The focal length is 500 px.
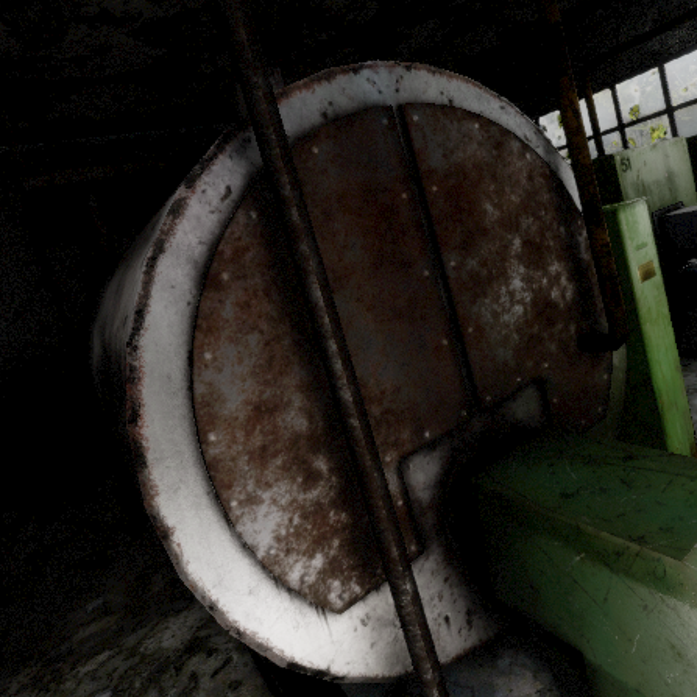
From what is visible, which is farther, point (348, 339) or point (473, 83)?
point (473, 83)

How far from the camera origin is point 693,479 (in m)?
2.23

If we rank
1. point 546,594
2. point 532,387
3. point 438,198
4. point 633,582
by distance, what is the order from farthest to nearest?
point 532,387
point 438,198
point 546,594
point 633,582

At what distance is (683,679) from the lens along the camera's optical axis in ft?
6.61

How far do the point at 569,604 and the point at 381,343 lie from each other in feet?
5.09

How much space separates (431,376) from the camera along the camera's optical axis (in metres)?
2.94

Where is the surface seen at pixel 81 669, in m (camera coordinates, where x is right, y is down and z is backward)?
(-2.14, 2.58, -4.65)

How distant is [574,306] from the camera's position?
139 inches

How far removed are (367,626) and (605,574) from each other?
1.31 meters

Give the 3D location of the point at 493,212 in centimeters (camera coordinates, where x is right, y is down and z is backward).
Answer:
(96, -90, -312)

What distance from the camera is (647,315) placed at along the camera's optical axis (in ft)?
13.4

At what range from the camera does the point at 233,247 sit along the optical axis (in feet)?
7.73

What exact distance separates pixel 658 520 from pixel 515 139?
2426 mm

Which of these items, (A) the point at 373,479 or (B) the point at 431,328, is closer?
(A) the point at 373,479

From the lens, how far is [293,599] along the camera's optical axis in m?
2.65

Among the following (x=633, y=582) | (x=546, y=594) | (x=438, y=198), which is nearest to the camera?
(x=633, y=582)

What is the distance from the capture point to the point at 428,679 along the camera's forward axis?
7.92 feet

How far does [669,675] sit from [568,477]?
0.83 m

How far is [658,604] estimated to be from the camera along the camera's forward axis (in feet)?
6.50

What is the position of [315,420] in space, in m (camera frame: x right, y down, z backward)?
(-0.15, 0.35, -2.61)

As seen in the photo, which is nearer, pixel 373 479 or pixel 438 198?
pixel 373 479

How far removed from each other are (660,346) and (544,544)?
268cm

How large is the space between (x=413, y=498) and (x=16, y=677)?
13.5 feet
